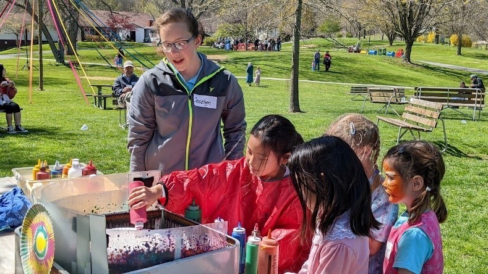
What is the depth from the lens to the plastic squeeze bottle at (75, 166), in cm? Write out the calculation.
Edges: (74, 158), (74, 177)
Real size across the view ≈ 12.6 cm
Apparent size = 177 - 158 = 19 px
Focal length ≈ 490 px
Distance from the camera = focal length × real size / apparent size = 490 × 12.6 / 19 = 324.9 cm
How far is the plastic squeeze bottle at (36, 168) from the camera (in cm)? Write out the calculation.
Edges: (40, 159), (32, 179)
Real size across the view ≈ 14.5 cm
Apparent size = √((40 - 32)² + (179 - 159)²) = 22 px
Distance from the camera = focal length × real size / apparent size = 490 × 14.5 / 22 = 323.0 cm
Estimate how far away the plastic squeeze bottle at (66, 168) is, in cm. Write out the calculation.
Edges: (71, 158), (64, 178)
Real size across the view ≈ 14.1 cm
Apparent size = √((71 - 64)² + (178 - 158)²) = 21 px
Distance from the camera = focal length × real size / apparent size = 490 × 14.1 / 21 = 329.0 cm
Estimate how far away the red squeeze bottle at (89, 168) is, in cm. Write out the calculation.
Edges: (90, 159), (90, 174)
Real size across the view ≈ 10.0 cm
Apparent size = 174 - 159 = 15 px
Distance from the camera = focal length × real size / apparent size = 490 × 10.0 / 15 = 326.7 cm
